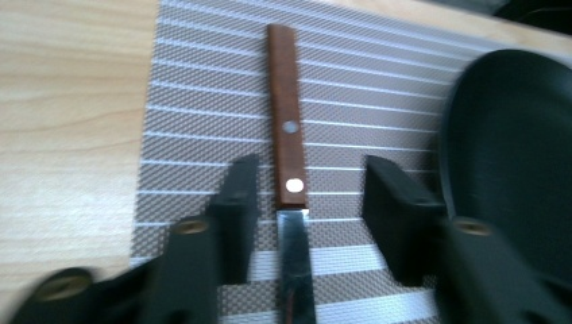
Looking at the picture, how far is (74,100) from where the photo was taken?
0.404 feet

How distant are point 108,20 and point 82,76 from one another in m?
0.034

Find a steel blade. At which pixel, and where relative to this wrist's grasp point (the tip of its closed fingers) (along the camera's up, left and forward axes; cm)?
(296, 263), offset (-3.3, 0.6, 0.3)

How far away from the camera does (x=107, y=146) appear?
120 millimetres

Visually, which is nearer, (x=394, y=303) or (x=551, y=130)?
(x=394, y=303)

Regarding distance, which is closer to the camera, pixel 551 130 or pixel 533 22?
pixel 551 130

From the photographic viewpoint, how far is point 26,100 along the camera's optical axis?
0.118 m

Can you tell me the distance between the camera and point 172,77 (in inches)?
5.52

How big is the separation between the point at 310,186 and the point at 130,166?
0.261 ft

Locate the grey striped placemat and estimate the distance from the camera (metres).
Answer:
[203,100], 0.140 metres

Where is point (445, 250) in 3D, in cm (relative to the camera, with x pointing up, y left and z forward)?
(-1.9, -3.5, 6.4)

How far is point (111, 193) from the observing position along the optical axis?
11.4 centimetres

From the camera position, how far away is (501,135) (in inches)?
7.22

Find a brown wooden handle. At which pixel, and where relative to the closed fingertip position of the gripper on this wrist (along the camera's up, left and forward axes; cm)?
(286, 122), offset (2.6, 0.9, 2.5)

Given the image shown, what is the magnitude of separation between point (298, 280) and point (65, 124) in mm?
113

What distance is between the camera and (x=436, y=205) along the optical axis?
7.1 centimetres

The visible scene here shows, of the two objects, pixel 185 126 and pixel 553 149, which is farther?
pixel 553 149

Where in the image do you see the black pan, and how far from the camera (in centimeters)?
(513, 154), 18.3 centimeters

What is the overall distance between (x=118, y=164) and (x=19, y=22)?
3.14 inches

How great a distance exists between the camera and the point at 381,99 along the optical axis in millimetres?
175

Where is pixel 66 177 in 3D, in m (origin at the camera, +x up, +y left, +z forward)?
(-0.006, 0.085, 0.112)
